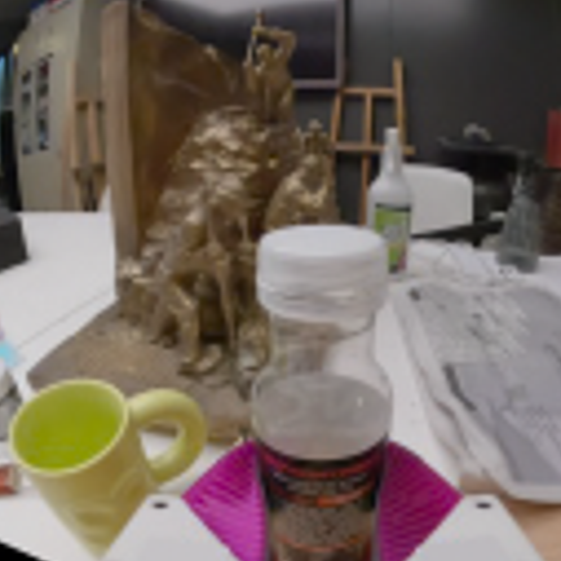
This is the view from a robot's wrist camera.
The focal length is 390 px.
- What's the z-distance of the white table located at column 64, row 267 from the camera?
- around 69.0 cm
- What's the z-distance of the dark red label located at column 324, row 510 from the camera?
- around 10.8 cm
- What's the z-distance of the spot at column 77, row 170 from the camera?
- around 239.3 cm
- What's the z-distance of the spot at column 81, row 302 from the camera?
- around 53.3 cm
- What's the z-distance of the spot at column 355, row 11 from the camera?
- around 182.0 cm
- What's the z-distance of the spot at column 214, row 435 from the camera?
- around 27.8 cm
